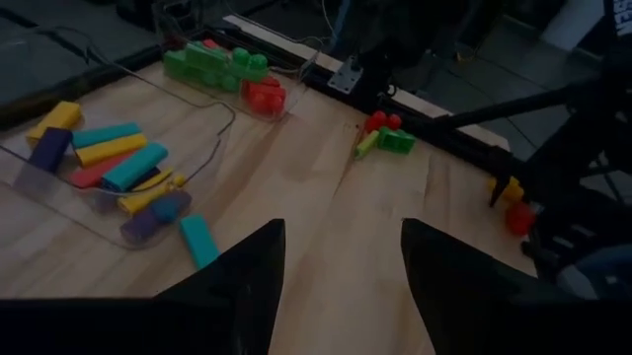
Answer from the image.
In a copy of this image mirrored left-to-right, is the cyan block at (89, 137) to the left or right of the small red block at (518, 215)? right
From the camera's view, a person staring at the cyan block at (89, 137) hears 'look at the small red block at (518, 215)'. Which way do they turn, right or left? right
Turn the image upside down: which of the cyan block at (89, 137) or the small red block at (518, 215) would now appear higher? the small red block
